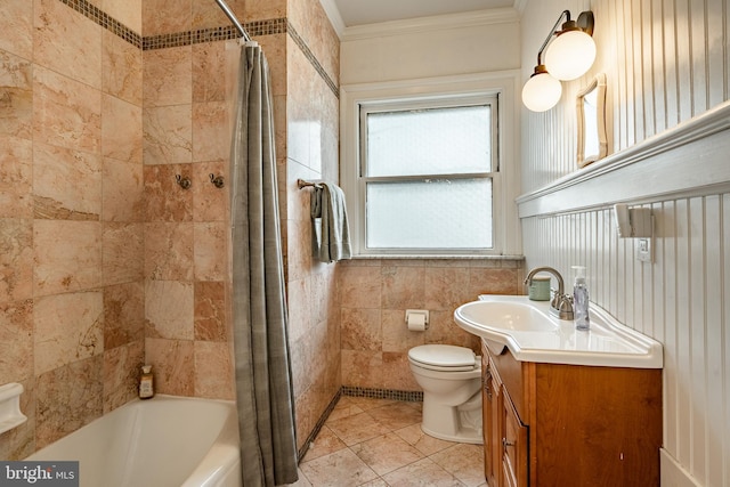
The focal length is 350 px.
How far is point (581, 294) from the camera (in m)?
1.228
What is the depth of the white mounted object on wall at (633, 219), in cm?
98.7
